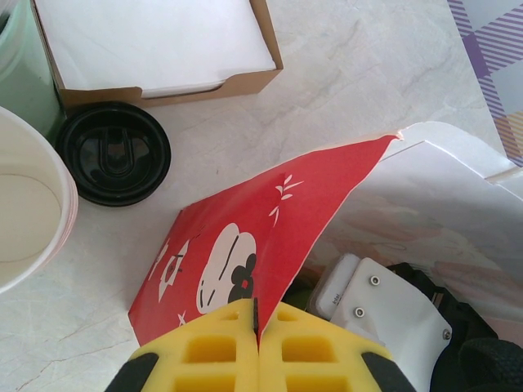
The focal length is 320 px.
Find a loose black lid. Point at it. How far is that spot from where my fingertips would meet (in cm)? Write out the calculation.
Where the fingertips would meet: at (259, 318), depth ≈ 9.3 cm
Loose black lid: at (113, 153), depth ≈ 28.4 cm
Ahead = object depth − fingertip depth = 28.4 − 9.3 = 19.1 cm
Right of the fingertips ≈ -12.8 cm
Down from the fingertips ≈ -7.4 cm
Straight-line distance = √(ahead² + right² + down²) = √(19.1² + (-12.8)² + (-7.4)²) = 24.2 cm
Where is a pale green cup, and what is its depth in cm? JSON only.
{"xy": [16, 73], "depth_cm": 16.8}
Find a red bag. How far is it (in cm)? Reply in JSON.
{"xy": [245, 237], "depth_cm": 12.2}
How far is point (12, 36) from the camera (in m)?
0.149
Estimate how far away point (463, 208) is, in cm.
14.0
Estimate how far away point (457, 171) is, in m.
0.121
